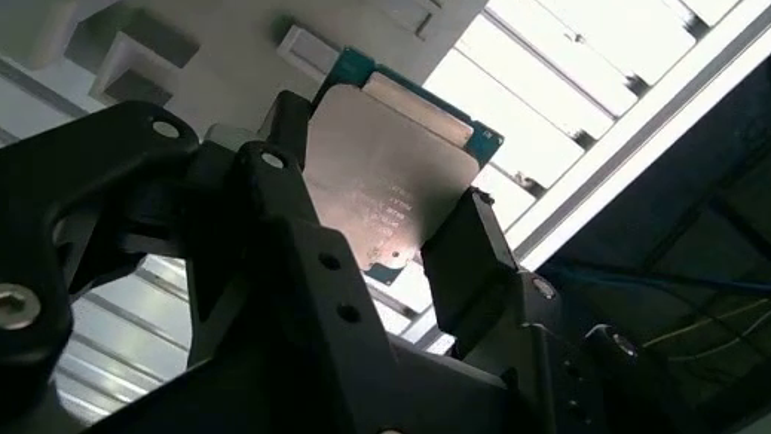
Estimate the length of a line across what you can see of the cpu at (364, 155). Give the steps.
Real size ≈ 4.2 cm
Edge pixels: (311, 116), (446, 215)
Size in the image = √((446 − 311)² + (215 − 116)²) = 167 px
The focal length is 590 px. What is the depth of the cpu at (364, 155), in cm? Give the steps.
Distance from the camera = focal length × real size ÷ size in the image = 590 × 4.2 ÷ 167 = 14.8 cm
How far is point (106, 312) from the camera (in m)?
0.41
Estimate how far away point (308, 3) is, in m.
0.30
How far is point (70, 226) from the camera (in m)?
0.08
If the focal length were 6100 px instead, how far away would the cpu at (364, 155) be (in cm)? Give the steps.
Distance from the camera = focal length × real size ÷ size in the image = 6100 × 4.2 ÷ 167 = 153.4 cm
